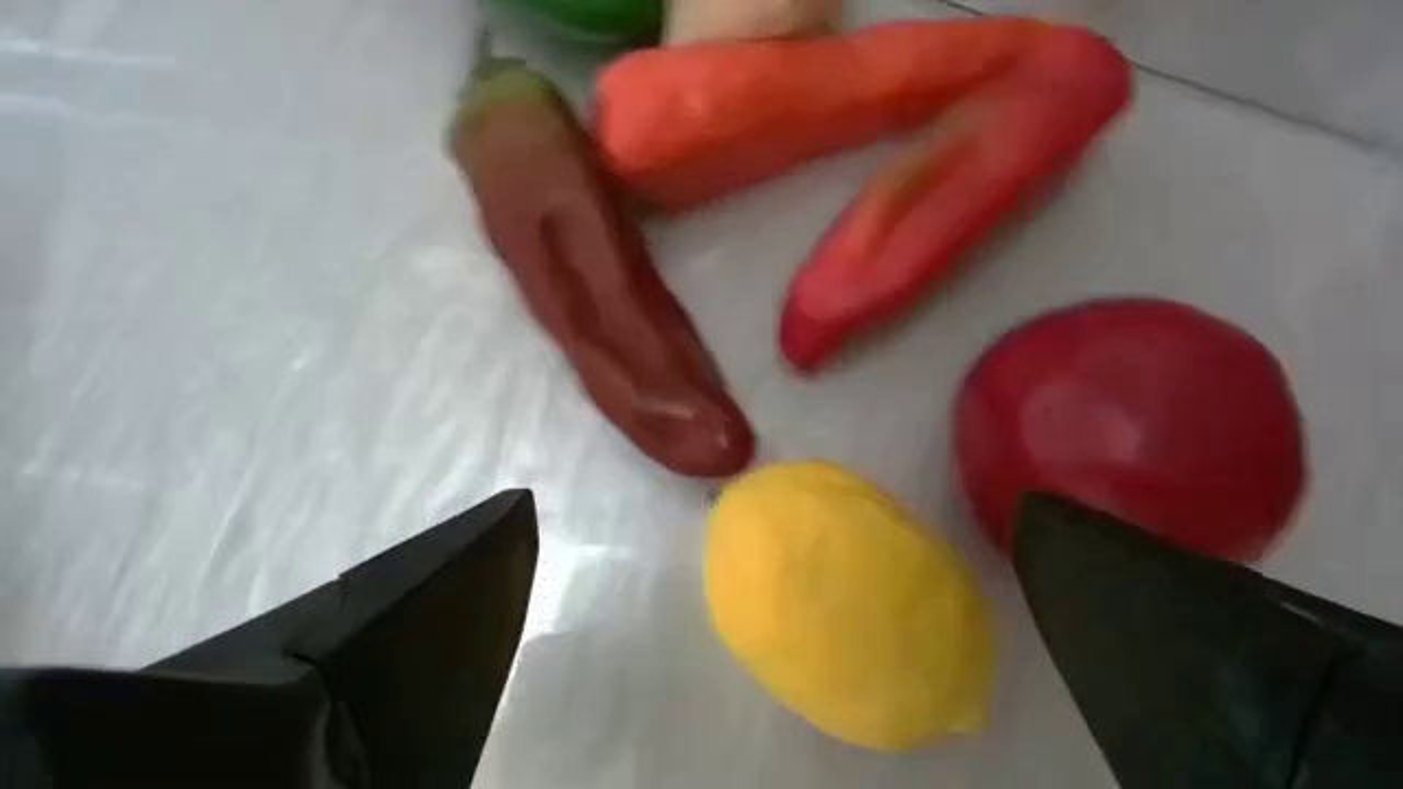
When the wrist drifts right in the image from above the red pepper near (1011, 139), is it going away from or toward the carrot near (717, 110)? away from
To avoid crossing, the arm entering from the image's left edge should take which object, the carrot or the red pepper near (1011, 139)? the carrot
